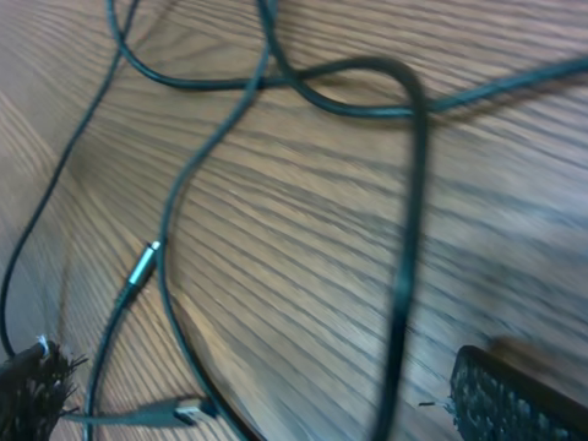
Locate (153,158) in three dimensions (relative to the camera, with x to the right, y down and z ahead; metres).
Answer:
(-0.082, -0.036, 0.227)

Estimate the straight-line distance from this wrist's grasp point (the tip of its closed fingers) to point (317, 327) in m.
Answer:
0.06

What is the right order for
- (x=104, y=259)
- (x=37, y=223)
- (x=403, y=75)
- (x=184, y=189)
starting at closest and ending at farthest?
(x=403, y=75)
(x=184, y=189)
(x=104, y=259)
(x=37, y=223)

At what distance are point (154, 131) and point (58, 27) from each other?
0.21m

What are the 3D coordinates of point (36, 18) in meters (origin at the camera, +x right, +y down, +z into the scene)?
(-0.261, -0.204, 0.380)

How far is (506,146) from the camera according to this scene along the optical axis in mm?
134

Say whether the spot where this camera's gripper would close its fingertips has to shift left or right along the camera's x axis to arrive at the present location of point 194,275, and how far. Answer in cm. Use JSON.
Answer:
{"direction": "left", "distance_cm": 4.1}

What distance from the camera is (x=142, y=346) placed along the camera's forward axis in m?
0.20

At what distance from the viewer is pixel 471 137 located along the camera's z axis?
140 millimetres

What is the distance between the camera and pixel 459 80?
0.15 m

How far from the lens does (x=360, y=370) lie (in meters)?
0.14

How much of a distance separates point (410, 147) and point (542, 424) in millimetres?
102

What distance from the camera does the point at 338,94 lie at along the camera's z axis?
0.562 ft

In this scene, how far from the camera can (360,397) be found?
5.42 inches

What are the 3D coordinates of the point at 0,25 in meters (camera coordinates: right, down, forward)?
(-0.343, -0.229, 0.436)

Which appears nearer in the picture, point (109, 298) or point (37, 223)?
point (109, 298)

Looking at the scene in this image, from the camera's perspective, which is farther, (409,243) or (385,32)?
(385,32)

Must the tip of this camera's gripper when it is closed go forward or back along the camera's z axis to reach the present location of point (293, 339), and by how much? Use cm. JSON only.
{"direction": "forward", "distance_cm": 6.0}

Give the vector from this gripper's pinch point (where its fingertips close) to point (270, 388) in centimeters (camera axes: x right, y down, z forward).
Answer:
(-0.2, 3.2, 6.1)

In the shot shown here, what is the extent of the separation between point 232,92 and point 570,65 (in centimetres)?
14.2

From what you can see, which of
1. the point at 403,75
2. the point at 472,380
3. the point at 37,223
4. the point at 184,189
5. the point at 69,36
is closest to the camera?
the point at 472,380

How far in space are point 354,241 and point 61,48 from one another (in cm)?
32.7

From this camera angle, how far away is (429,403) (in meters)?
0.13

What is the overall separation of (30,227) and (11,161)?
0.303 ft

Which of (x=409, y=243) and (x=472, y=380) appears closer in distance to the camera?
(x=472, y=380)

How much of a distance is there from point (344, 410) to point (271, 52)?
0.16 metres

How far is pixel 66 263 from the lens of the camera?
0.811 feet
